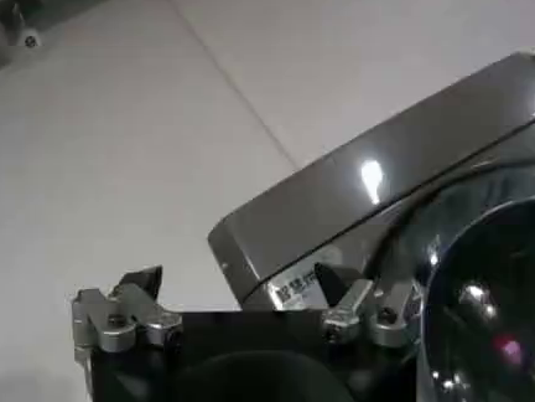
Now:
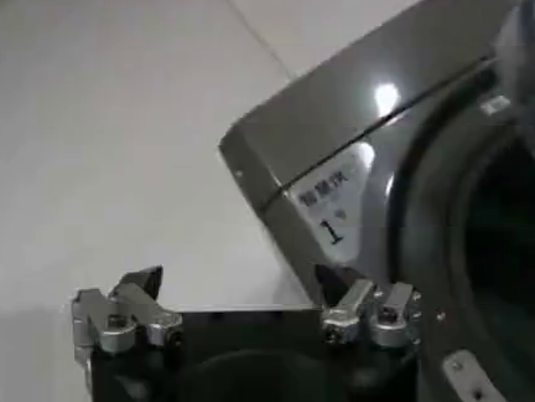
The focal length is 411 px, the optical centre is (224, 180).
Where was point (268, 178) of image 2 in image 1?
[249, 271]
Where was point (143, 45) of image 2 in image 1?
[148, 116]
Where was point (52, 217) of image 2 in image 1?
[49, 279]
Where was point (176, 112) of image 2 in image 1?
[175, 181]
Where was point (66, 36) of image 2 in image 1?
[77, 104]
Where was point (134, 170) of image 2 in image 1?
[132, 236]
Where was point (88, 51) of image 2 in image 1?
[96, 119]
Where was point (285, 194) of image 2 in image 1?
[264, 288]
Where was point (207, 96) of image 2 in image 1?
[205, 167]
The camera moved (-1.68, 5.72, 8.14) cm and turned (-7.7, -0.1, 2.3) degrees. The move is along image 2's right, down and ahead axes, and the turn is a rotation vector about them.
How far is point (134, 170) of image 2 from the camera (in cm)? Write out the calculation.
In image 1: (132, 236)
Lens distortion: small
Corrected for the turn = (132, 236) rotated by (7.7, 0.1, -2.3) degrees = (135, 184)
Shift in y = 184 - 170 = 14 px
Pixels from centre = 184 - 180 = 4 px
Depth = (focal length * move down - pixels from centre * move ahead) / shift = (411 * 5.72 - 4 * 8.14) / 14 = (2350.92 - 32.56) / 14 = 2318.36 / 14 = 165.6 cm
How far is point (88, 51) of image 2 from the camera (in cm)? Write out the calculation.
In image 1: (96, 119)
Lens distortion: small
Corrected for the turn = (96, 119) rotated by (7.7, 0.1, -2.3) degrees = (90, 67)
Shift in y = 67 - 51 = 16 px
Pixels from centre = 67 - 180 = -113 px
Depth = (focal length * move down - pixels from centre * move ahead) / shift = (411 * 5.72 - (-113) * 8.14) / 16 = (2350.92 - (-919.82)) / 16 = 3270.74 / 16 = 204.4 cm
